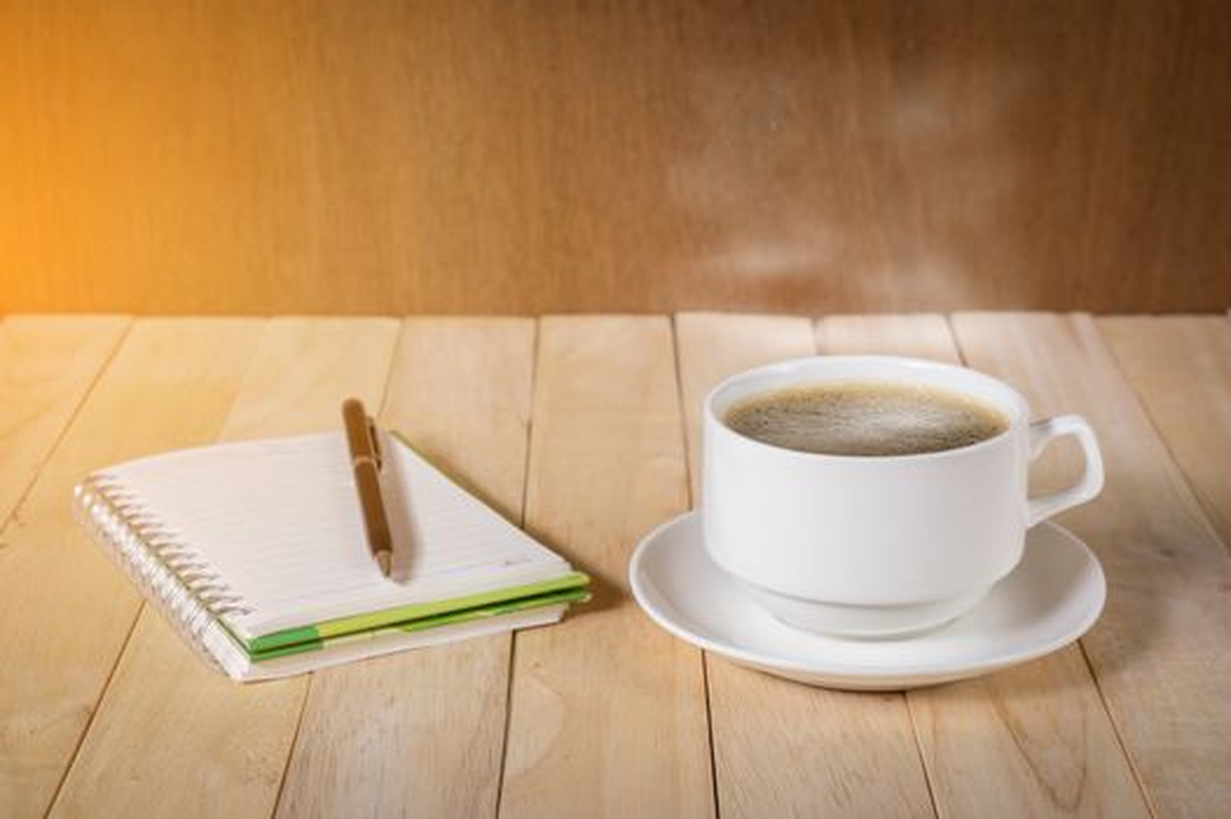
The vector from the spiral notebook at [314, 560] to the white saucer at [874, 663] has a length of 19.1 cm.
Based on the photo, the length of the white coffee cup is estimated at 11.9 cm.
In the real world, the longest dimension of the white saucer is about 14.1 cm.
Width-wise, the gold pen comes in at 0.8 cm.
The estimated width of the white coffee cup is 8.3 cm.
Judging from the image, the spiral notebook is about 16.8 cm long.
